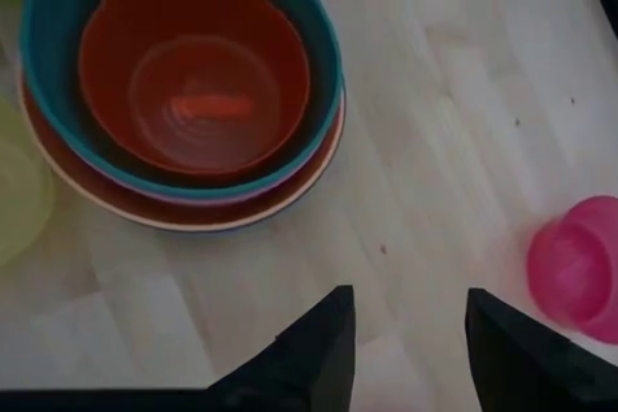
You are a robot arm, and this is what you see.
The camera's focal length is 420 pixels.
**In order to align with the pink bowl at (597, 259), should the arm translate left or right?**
Right.

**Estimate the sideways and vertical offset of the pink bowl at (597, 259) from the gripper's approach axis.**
It's 20.3 cm to the right and 10.0 cm down in the gripper's frame.

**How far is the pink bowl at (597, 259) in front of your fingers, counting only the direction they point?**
25.9 cm in the pointing direction.

